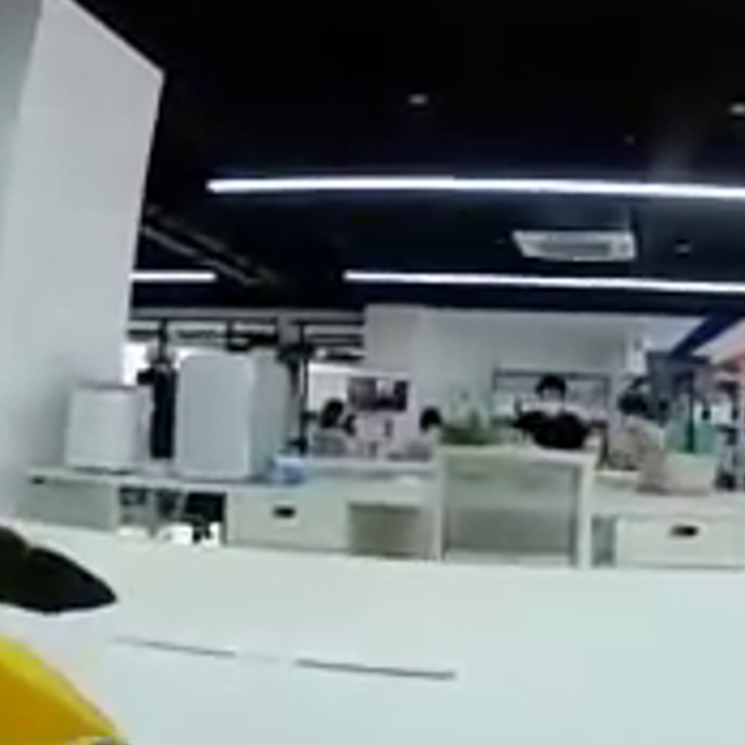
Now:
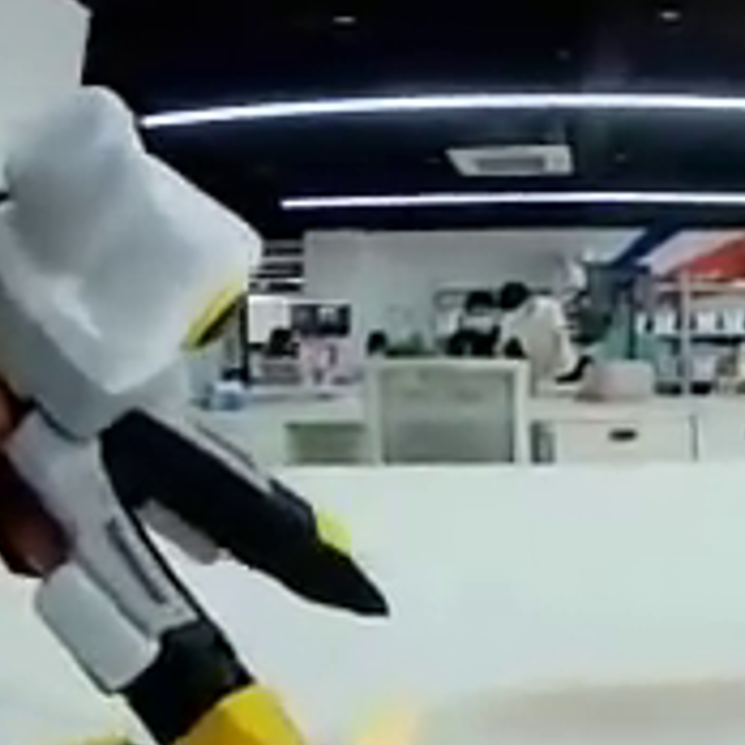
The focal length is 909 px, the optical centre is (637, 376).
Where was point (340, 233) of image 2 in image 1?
[402, 308]
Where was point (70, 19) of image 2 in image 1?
[143, 79]
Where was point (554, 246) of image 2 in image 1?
[614, 331]
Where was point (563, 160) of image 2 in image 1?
[627, 247]
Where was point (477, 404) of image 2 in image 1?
[541, 494]
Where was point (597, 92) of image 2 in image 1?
[663, 180]
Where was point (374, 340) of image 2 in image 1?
[428, 416]
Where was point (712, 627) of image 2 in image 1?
out of view
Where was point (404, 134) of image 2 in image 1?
[470, 214]
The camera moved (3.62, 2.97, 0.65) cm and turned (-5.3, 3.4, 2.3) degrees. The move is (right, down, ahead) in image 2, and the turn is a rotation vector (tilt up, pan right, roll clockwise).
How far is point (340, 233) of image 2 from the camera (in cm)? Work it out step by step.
Match in image 1: (402, 308)
Lens distortion: too large to triangulate
Estimated depth ≈ 490.5 cm
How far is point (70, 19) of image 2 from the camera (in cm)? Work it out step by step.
Match in image 1: (143, 79)
Lens distortion: too large to triangulate
Estimated depth ≈ 314.6 cm
